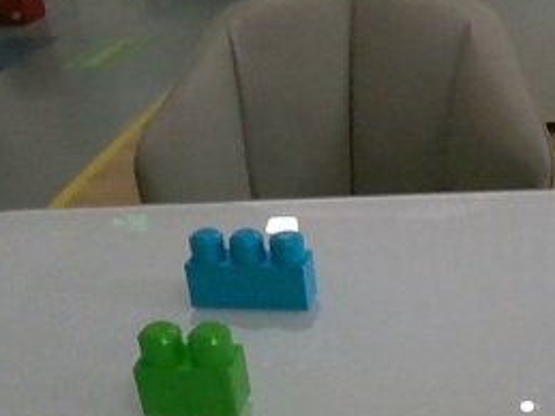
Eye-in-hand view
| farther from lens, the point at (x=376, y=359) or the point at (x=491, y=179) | point at (x=491, y=179) |
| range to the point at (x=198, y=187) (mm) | 1054 |
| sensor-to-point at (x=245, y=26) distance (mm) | 1063 |
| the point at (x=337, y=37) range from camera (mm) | 1040 |
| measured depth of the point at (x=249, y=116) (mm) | 1078 |
